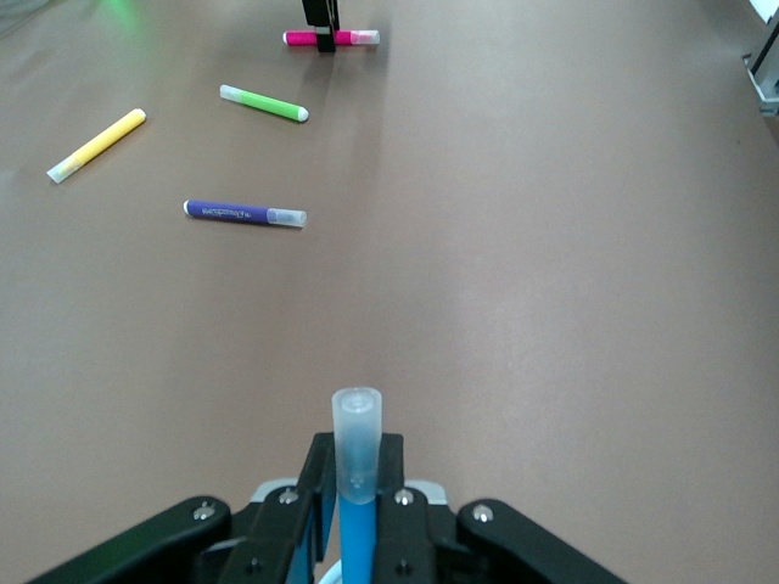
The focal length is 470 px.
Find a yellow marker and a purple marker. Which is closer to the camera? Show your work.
Yellow marker: at (112, 134), depth: about 56.3 cm
Purple marker: at (203, 209), depth: about 47.0 cm
Compare the depths: 47.0 < 56.3
Answer: purple marker
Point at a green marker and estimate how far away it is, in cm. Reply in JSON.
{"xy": [234, 94], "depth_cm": 57.2}
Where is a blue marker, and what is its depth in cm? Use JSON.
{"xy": [356, 404], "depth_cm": 14.5}
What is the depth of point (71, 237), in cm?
49.0
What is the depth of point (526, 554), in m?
0.10
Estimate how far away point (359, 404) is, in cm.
14.5
